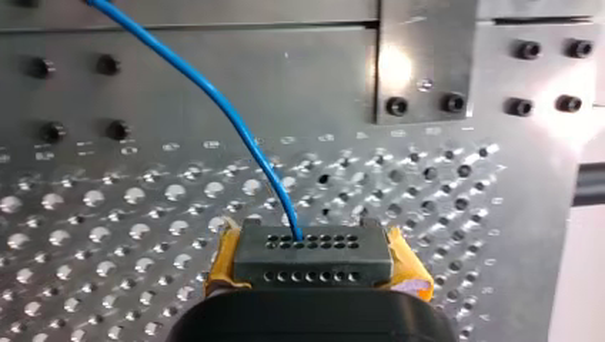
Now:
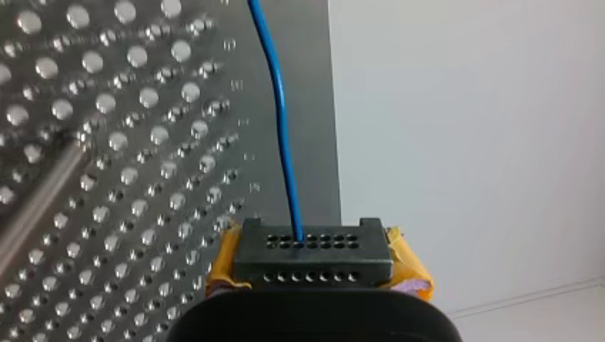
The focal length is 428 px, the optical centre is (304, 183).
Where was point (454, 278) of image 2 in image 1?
out of view
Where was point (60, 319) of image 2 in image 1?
out of view
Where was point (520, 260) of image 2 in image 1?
out of view
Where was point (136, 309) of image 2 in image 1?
out of view
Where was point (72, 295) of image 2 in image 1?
out of view
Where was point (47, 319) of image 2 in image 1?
out of view
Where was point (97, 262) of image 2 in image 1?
out of view
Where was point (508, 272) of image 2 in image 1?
out of view
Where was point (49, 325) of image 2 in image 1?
out of view
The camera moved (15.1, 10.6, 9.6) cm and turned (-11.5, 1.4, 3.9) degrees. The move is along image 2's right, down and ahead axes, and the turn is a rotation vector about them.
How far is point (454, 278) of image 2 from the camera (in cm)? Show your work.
Match in image 1: out of view, so can't triangulate
Estimated depth ≈ 119.3 cm
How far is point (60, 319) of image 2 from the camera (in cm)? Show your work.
Match in image 1: out of view, so can't triangulate
Estimated depth ≈ 25.9 cm
